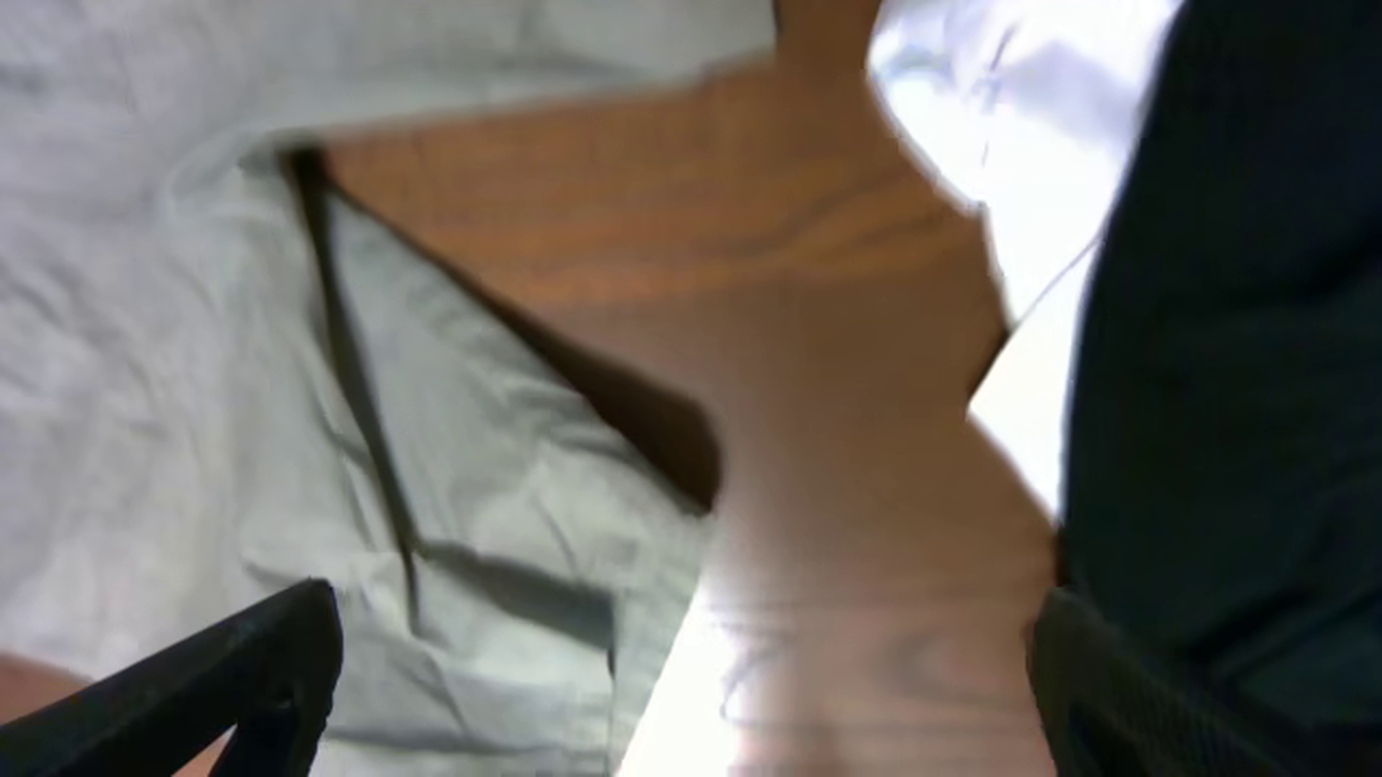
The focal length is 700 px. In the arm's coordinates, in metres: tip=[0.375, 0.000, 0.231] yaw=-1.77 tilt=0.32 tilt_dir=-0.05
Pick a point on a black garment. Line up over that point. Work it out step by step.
Black garment: at (1251, 324)
Going straight down, the gripper lands at: (711, 402)
Error right in the image ≈ 0.213 m
Error up in the image ≈ 0.041 m
Image right, in the arm's axes = (cos(yaw), sin(yaw)) = (cos(-1.77), sin(-1.77)) = (-0.198, -0.980)
Image up, in the arm's axes = (-sin(yaw), cos(yaw)) = (0.980, -0.198)
Move = error right · image right + error up · image up = 0.213 · (-0.198, -0.980) + 0.041 · (0.980, -0.198) = (-0.002, -0.217) m
New position = tip + move = (0.375, 0.000) + (-0.002, -0.217) = (0.373, -0.217) m
Length of the move = √((-0.002)² + (-0.217)²) = 0.217 m
Lined up to begin with (within 0.02 m)? 0.217 ≥ 0.02, so no
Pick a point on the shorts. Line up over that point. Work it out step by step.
Shorts: at (258, 432)
Going straight down, the gripper lands at: (711, 402)
Error right in the image ≈ -0.232 m
Error up in the image ≈ -0.019 m
Image right, in the arm's axes = (cos(yaw), sin(yaw)) = (cos(-1.77), sin(-1.77)) = (-0.198, -0.980)
Image up, in the arm's axes = (-sin(yaw), cos(yaw)) = (0.980, -0.198)
Move = error right · image right + error up · image up = -0.232 · (-0.198, -0.980) + (-0.019) · (0.980, -0.198) = (0.027, 0.231) m
New position = tip + move = (0.375, 0.000) + (0.027, 0.231) = (0.402, 0.231) m
Length of the move = √(0.027² + 0.231²) = 0.233 m
Lined up to begin with (within 0.02 m)? 0.233 ≥ 0.02, so no
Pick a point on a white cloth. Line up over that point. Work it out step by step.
White cloth: at (1015, 130)
Going straight down, the gripper lands at: (711, 402)
Error right in the image ≈ 0.126 m
Error up in the image ≈ 0.121 m
Image right, in the arm's axes = (cos(yaw), sin(yaw)) = (cos(-1.77), sin(-1.77)) = (-0.198, -0.980)
Image up, in the arm's axes = (-sin(yaw), cos(yaw)) = (0.980, -0.198)
Move = error right · image right + error up · image up = 0.126 · (-0.198, -0.980) + 0.121 · (0.980, -0.198) = (0.094, -0.147) m
New position = tip + move = (0.375, 0.000) + (0.094, -0.147) = (0.469, -0.147) m
Length of the move = √(0.094² + (-0.147)²) = 0.174 m
Lined up to begin with (within 0.02 m)? 0.174 ≥ 0.02, so no
